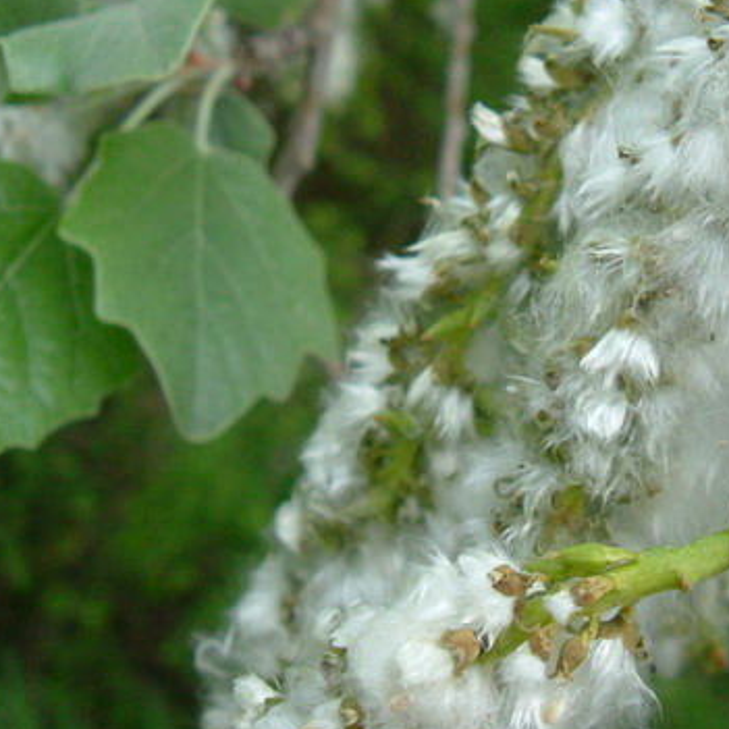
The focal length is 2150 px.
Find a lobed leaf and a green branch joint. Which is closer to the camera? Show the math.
Lobed leaf: pixel (200, 273), depth: about 25.4 cm
Green branch joint: pixel (636, 574), depth: about 18.2 cm
Depths: 18.2 < 25.4
Closer: green branch joint
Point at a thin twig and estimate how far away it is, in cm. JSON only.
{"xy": [464, 17], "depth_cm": 31.7}
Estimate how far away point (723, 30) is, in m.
0.203
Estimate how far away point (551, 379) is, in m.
0.201
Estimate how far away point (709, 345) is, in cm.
20.0
